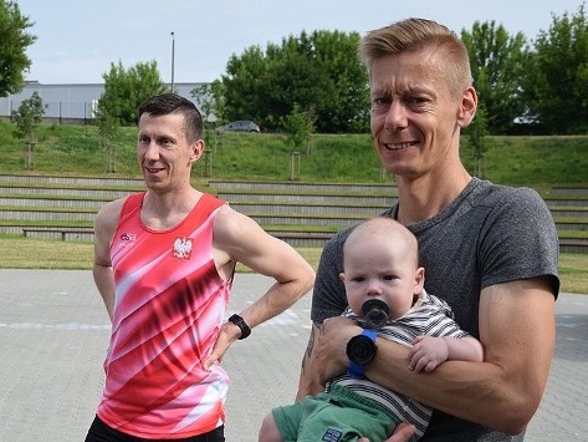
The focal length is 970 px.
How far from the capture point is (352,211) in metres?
39.6

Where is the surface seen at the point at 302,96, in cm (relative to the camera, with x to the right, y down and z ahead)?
(58, -884, 6989)

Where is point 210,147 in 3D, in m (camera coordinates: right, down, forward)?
(-4.11, -3.61, 47.90)

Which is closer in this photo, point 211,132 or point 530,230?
point 530,230

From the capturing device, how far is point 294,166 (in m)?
47.7

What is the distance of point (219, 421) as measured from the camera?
4057 mm

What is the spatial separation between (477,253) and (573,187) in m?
42.7

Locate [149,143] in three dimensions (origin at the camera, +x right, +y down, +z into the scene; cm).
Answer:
(-64, -35, 433)

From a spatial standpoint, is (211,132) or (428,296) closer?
(428,296)

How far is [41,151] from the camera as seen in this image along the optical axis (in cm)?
5023

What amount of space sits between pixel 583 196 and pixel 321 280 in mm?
41487

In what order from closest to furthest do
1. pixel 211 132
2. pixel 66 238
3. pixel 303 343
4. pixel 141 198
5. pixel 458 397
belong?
pixel 458 397 < pixel 141 198 < pixel 303 343 < pixel 66 238 < pixel 211 132

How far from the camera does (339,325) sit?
2.42 metres

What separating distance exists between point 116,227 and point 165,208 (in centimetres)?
27

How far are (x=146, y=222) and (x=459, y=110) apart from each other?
6.58ft

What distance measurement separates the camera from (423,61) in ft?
8.14

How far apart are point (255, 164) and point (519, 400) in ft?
156

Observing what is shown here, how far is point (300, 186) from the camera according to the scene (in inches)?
1740

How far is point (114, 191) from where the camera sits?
40593 mm

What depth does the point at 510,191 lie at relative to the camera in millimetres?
2437

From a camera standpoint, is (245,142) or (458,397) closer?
(458,397)

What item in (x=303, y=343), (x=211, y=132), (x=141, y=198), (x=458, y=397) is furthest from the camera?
(x=211, y=132)

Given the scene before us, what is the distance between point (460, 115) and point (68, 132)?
53.2m
